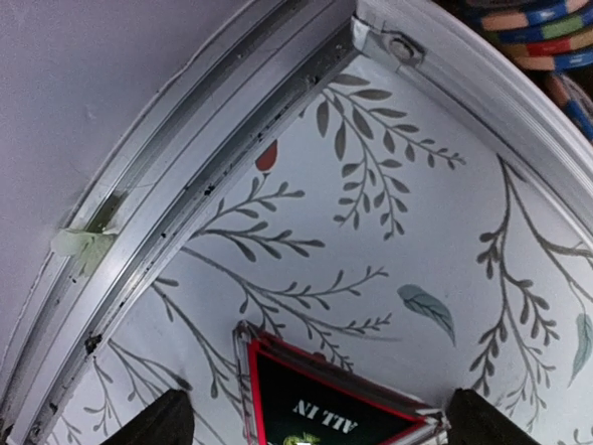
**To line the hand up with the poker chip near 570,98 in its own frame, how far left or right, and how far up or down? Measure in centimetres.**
Right 5.7 cm and up 9.0 cm.

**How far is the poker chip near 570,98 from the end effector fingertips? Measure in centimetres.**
10.7 cm.

